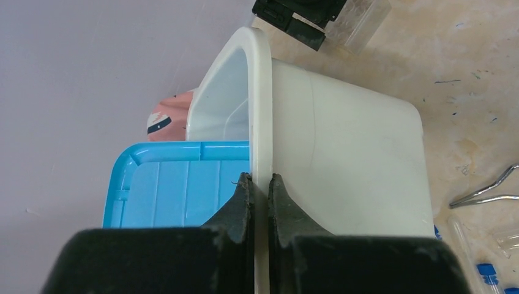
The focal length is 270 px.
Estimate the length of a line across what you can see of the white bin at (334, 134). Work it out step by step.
Physical size ≈ 21.8 cm
Edges: (201, 85), (429, 196)
Apparent size = sqrt((429 - 201)^2 + (196 - 85)^2) = 254 px
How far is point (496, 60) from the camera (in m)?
0.273
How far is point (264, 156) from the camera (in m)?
0.138
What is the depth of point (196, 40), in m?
0.515
